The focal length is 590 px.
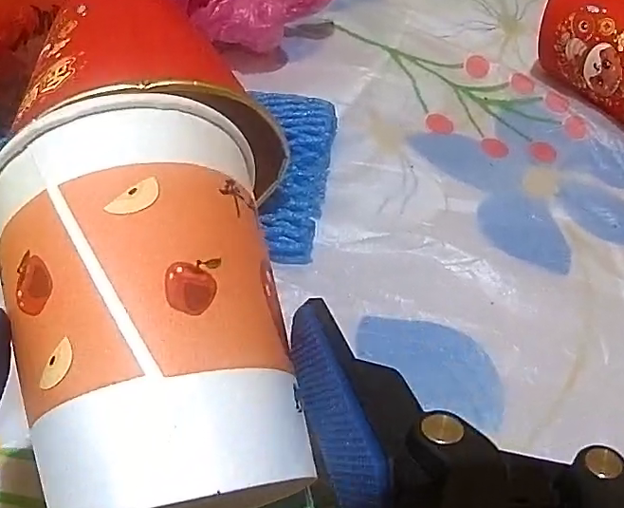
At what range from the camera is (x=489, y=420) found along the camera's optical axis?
0.155 m

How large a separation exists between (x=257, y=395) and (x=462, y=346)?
0.087 m

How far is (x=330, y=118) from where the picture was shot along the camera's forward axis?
219mm

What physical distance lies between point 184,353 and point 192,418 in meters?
0.011

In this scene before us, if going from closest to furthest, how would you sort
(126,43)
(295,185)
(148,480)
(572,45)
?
(148,480), (126,43), (295,185), (572,45)

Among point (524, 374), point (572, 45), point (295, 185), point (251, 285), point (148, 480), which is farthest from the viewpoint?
point (572, 45)

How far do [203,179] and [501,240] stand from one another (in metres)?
0.120

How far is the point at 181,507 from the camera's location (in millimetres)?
93

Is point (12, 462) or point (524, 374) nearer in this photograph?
point (12, 462)

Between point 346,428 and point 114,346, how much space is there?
0.136 ft

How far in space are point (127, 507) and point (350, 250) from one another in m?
0.117

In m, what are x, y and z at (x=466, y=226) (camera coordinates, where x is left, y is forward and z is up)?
(-0.054, 0.199, 0.008)

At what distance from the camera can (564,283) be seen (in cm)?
18.8

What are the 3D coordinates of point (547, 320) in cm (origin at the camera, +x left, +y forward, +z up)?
(-7.7, 17.8, -2.3)

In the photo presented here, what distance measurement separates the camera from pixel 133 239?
103 mm

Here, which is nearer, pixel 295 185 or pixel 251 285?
pixel 251 285

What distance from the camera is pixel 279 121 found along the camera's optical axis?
0.214 m

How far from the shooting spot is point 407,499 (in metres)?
0.077

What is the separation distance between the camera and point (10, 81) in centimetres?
18.5

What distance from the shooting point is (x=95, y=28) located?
151mm

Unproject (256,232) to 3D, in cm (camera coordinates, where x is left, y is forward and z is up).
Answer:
(1.2, 12.5, 0.5)

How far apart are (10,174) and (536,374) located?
0.499 ft

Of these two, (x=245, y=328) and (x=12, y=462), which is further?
(x=12, y=462)
